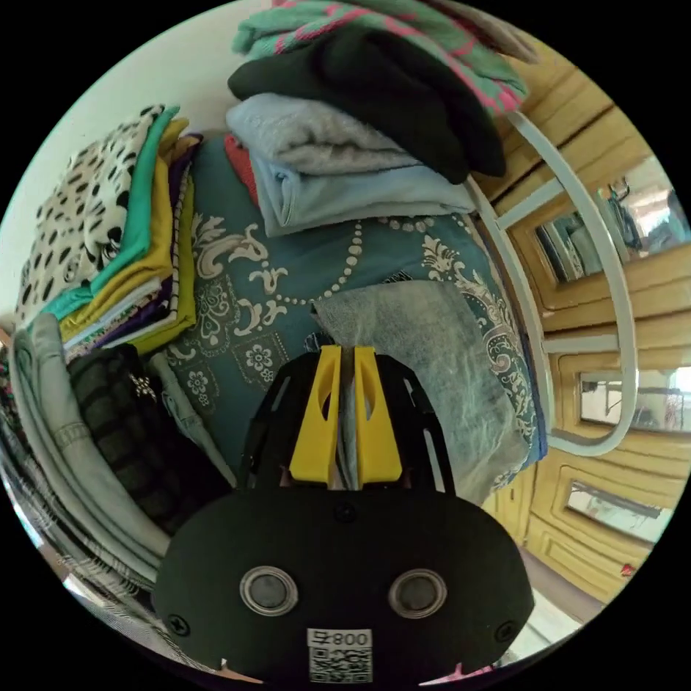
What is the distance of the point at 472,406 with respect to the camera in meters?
0.205

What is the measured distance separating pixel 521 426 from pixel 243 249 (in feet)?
1.510

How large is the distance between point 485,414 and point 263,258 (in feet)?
1.055

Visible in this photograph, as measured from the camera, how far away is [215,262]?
20.4 centimetres

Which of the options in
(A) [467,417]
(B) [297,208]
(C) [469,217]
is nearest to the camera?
(B) [297,208]

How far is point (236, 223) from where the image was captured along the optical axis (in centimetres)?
21.1

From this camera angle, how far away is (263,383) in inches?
8.02

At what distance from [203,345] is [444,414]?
270 millimetres

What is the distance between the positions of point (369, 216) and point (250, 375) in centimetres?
21.8

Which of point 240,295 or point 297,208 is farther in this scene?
point 240,295

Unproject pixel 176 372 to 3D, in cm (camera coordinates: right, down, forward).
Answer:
(-19.7, 2.9, 19.1)

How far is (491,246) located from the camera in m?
0.270

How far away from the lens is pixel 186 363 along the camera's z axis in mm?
193

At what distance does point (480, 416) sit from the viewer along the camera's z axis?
0.206 m

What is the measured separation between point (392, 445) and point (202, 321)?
0.230 meters

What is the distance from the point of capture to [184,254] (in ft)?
0.613

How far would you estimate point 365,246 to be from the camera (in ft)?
0.760

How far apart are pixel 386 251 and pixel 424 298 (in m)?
0.078

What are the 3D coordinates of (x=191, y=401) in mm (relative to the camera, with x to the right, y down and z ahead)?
(-177, 62, 191)

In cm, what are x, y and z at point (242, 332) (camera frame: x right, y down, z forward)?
(-11.1, -1.4, 20.5)

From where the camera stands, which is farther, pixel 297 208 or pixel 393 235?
pixel 393 235

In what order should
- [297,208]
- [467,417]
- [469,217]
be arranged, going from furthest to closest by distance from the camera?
[469,217], [467,417], [297,208]
